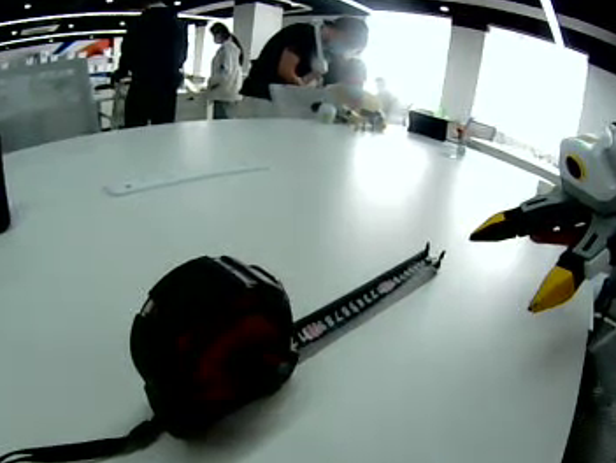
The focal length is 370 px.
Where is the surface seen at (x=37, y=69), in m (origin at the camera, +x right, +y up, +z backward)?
(-0.804, 0.561, -0.848)

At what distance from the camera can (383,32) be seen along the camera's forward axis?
18.976ft

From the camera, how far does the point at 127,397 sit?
0.191 m

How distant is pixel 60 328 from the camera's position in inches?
9.21

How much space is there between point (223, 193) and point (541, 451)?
50.5 centimetres

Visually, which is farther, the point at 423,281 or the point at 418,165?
the point at 418,165

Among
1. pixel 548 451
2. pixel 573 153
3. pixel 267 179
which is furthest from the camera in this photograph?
pixel 267 179

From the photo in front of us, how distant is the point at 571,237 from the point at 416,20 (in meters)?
6.396

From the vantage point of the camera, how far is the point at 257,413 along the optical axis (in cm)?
19.9

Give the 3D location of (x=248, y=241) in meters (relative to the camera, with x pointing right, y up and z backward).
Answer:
(-0.066, -0.010, -0.408)

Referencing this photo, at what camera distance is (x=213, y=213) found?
47.1 cm

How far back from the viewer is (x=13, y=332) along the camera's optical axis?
0.717 feet

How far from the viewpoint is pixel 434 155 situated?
134.7cm

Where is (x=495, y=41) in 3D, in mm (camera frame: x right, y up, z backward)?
(2856, 3064, -4635)

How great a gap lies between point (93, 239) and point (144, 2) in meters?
6.389

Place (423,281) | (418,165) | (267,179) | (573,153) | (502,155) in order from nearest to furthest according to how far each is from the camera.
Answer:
1. (573,153)
2. (423,281)
3. (267,179)
4. (418,165)
5. (502,155)

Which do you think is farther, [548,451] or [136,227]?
[136,227]

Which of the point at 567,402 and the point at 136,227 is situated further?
the point at 136,227

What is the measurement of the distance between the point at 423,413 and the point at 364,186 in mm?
521

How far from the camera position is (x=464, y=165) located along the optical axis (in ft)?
4.121

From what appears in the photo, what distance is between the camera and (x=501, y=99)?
4.830 m

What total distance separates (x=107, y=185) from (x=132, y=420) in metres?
0.471

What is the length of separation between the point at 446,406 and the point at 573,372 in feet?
0.557
